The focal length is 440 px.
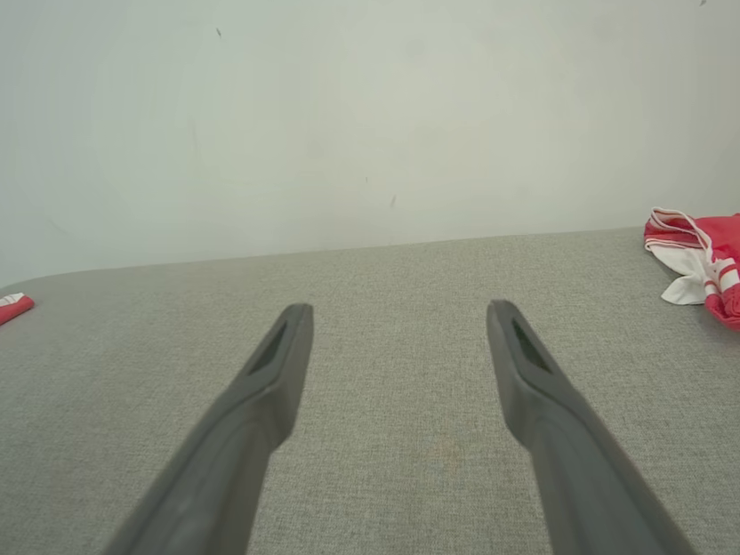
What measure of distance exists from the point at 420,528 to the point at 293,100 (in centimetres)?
54.1

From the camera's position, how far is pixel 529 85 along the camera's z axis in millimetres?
515

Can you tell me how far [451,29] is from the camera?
511mm

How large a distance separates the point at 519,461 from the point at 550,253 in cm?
24.1

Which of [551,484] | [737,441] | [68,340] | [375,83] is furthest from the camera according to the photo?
[375,83]

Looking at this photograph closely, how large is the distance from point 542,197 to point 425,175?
160 mm

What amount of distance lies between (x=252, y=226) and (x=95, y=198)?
10.26 inches

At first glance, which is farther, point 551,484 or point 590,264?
point 590,264

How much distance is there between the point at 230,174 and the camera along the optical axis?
2.159ft

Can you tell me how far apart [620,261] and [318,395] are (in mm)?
282

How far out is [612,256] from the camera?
37.2 centimetres

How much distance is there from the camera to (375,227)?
25.31 inches

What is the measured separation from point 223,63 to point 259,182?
0.506 feet

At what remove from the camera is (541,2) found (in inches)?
18.78

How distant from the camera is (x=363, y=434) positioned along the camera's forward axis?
246 millimetres

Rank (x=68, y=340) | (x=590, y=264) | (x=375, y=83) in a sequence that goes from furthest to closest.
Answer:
1. (x=375, y=83)
2. (x=68, y=340)
3. (x=590, y=264)

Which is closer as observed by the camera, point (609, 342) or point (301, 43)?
point (609, 342)

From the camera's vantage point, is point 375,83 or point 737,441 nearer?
point 737,441

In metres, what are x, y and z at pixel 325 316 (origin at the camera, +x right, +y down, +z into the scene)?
(-0.036, 0.032, 0.361)

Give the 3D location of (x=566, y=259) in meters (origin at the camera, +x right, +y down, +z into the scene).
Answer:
(0.179, -0.017, 0.382)

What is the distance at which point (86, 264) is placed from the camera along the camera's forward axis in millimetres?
796

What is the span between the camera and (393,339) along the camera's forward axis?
31.4 centimetres

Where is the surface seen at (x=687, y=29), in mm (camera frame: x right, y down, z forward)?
(352, -277, 452)
